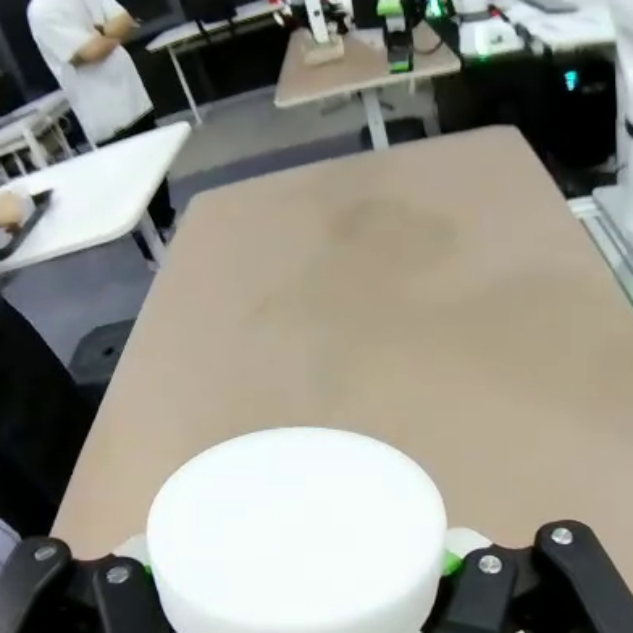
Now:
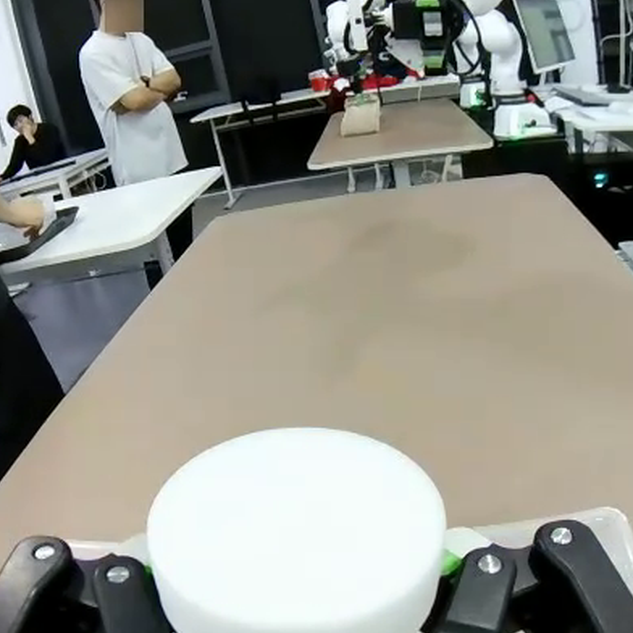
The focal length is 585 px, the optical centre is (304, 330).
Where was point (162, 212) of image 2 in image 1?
[138, 188]
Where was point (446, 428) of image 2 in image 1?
[437, 462]
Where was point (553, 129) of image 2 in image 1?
[519, 44]
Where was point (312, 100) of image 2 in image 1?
[269, 14]
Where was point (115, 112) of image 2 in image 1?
[73, 65]
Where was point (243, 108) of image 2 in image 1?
[199, 29]
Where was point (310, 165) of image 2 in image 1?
[278, 101]
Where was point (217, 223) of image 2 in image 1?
[198, 201]
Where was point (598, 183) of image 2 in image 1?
[569, 83]
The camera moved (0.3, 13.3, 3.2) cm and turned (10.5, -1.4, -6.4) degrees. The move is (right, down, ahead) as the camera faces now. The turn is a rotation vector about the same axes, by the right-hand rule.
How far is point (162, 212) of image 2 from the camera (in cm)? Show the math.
Same point in image 1: (138, 188)
Lens distortion: too large to triangulate
Estimated depth ≈ 119.9 cm
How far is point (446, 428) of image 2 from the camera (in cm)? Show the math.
Same point in image 1: (437, 462)
Lens distortion: small
Corrected for the turn = (437, 462) rotated by (-10.5, 1.4, 6.4) degrees = (438, 598)
Parallax in y = 598 - 428 = 170 px
Pixels from centre = 598 - 330 = 268 px
Depth = (focal length · move down - pixels from centre · move ahead) / parallax = (585 · 13.3 - 268 · 3.2) / 170 = (7780.5 - 857.6) / 170 = 6922.9 / 170 = 40.7 cm
